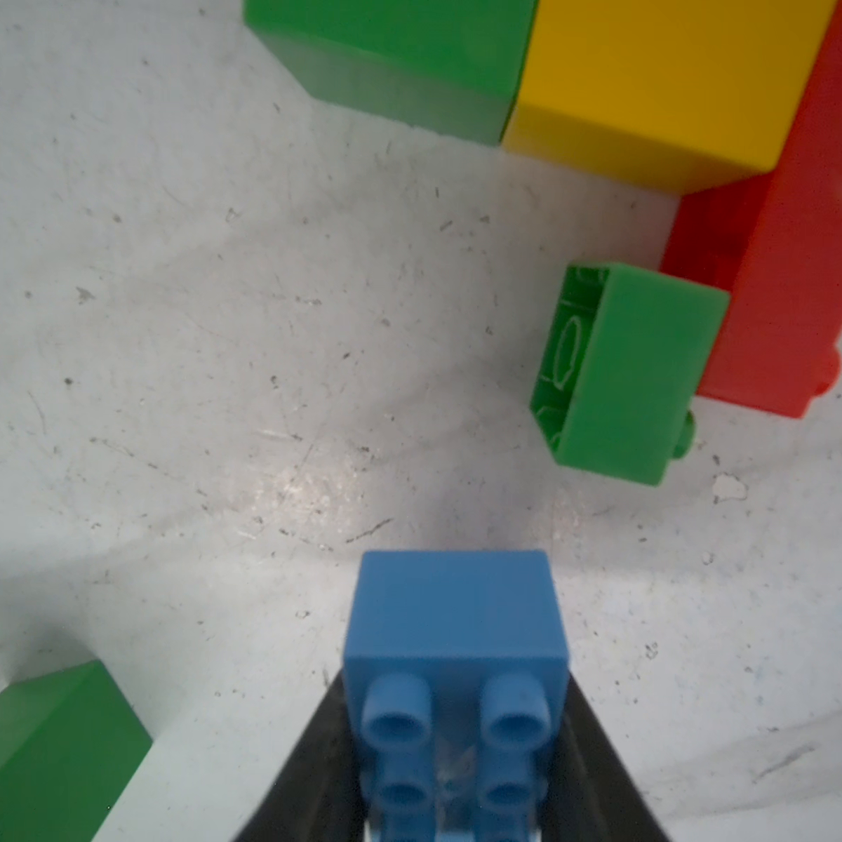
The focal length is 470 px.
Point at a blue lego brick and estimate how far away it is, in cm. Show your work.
Location: (457, 644)
Endpoints: (346, 696), (564, 696)
Apparent size = 564 − 346 = 218 px
Actual size ≈ 3.3 cm
Distance = focal length × actual size ÷ apparent size = 470 × 3.3 ÷ 218 = 7.1 cm
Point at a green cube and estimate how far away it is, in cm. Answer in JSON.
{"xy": [636, 325], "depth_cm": 7.5}
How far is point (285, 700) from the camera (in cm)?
13.7
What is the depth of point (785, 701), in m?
0.135
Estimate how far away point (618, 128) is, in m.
0.067
